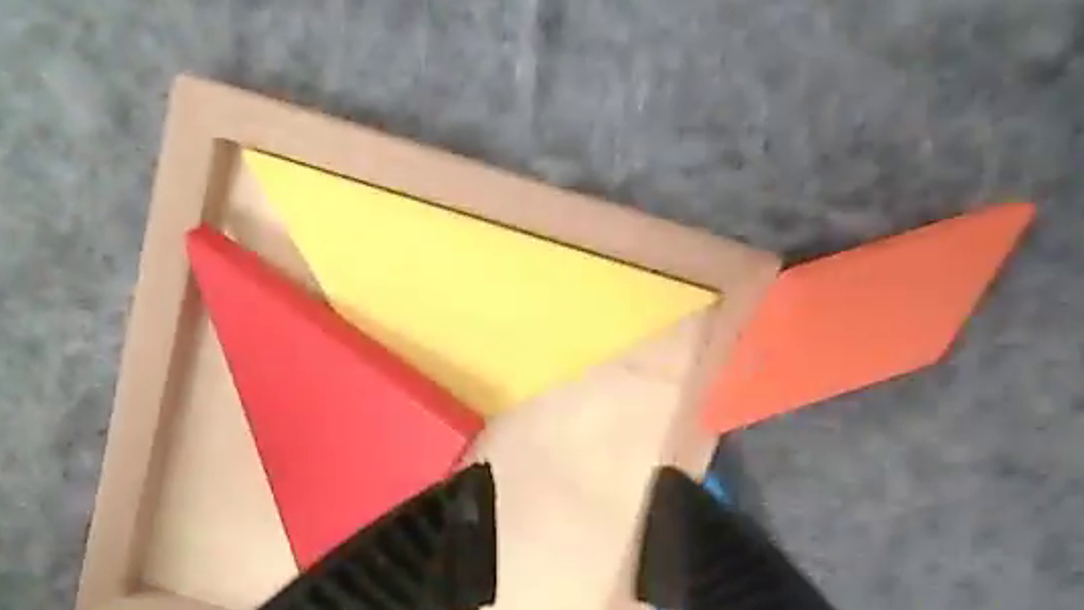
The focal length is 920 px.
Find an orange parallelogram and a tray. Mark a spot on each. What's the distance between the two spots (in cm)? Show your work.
Orange parallelogram: at (864, 319), depth ≈ 17.2 cm
Tray: at (140, 412), depth ≈ 19.6 cm
Difference in the image plane ≈ 14.6 cm
Depth difference = 19.6 - 17.2 = 2.4 cm
Straight-line distance = √(difference in the image plane² + depth difference²) = √(14.6² + 2.4²) = 14.8 cm
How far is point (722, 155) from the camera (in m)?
0.18
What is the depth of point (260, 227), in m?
0.19
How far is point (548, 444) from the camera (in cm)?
19.3
